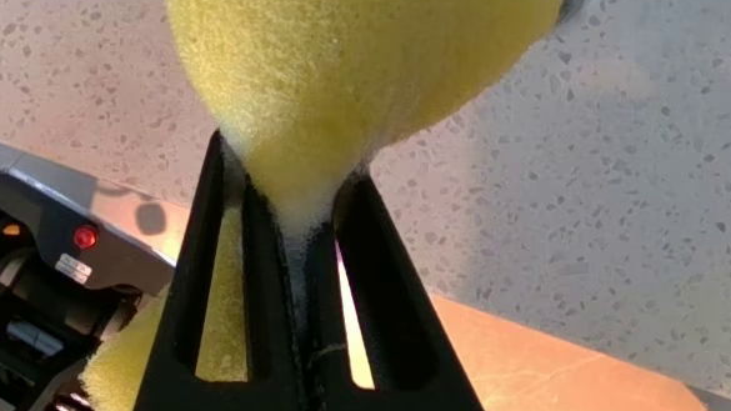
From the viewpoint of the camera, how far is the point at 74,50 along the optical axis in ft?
0.961

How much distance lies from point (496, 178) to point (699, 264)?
78mm

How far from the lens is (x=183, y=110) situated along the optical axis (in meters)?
0.299

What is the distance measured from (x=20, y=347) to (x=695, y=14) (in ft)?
3.011

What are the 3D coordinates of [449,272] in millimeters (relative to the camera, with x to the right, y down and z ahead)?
(29, 25, 315)

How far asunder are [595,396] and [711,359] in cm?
102.3

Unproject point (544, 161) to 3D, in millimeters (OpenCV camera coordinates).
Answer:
(62, -16, 308)

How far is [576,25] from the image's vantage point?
29.9 cm

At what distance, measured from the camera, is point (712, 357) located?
326mm

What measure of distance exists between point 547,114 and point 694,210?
0.202ft

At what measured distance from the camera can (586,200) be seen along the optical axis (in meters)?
0.311

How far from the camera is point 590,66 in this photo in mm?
302

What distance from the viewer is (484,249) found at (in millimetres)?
314

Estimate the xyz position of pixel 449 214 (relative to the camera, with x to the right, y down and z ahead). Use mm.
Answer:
(29, 3, 311)

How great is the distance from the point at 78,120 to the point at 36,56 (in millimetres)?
29

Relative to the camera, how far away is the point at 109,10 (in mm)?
291

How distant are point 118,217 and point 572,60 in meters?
0.782

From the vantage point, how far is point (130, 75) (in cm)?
29.6
